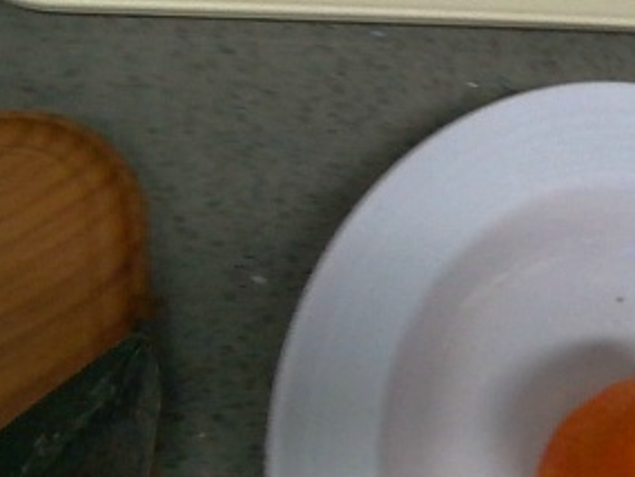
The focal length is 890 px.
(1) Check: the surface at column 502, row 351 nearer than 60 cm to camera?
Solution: Yes
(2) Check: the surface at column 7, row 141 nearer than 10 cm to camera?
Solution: No
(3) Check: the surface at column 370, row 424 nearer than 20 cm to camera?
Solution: No
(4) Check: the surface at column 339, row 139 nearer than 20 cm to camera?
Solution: No
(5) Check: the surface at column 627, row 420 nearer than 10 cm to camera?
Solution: No
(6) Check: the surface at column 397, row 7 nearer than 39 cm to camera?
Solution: Yes
